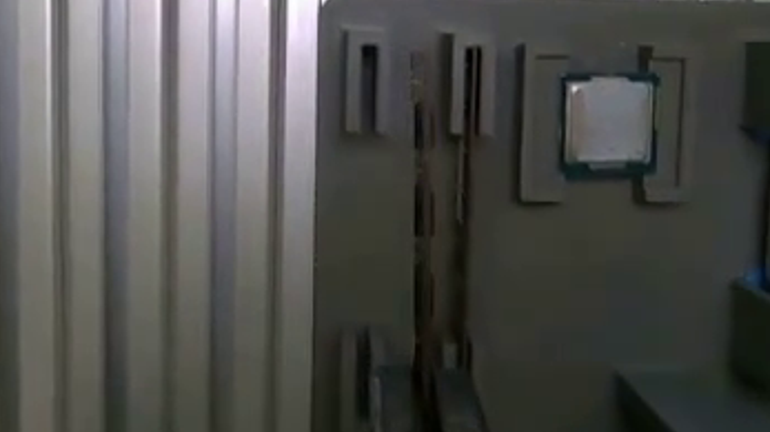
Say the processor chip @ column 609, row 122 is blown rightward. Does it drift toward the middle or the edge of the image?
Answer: the edge
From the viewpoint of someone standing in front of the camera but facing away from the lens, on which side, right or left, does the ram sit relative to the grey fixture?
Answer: left
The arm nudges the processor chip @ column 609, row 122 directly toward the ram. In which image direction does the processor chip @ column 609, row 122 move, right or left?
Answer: left
